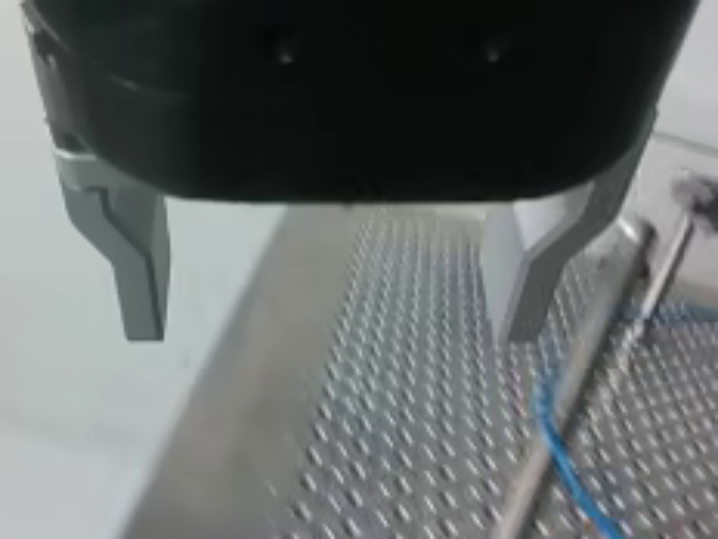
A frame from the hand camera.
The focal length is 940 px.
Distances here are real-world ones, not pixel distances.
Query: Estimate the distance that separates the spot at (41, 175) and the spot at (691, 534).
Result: 3.5 ft
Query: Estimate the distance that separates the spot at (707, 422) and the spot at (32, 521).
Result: 3.3 ft
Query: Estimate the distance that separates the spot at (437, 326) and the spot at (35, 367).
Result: 3.3 ft
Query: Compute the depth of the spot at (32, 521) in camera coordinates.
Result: 4.2 ft
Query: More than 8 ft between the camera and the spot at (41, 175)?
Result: No
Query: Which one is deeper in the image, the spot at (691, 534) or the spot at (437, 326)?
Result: The spot at (437, 326)
